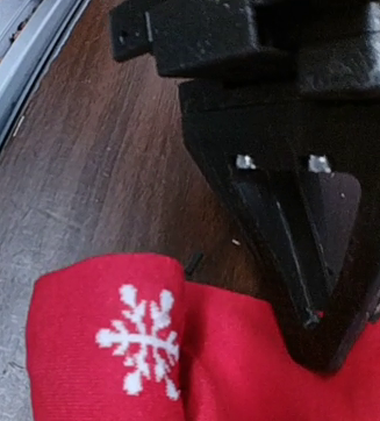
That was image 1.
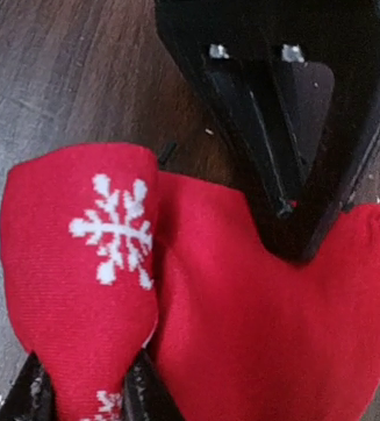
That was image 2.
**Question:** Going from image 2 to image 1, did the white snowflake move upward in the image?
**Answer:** no

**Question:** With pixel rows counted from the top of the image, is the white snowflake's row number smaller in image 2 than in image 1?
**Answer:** yes

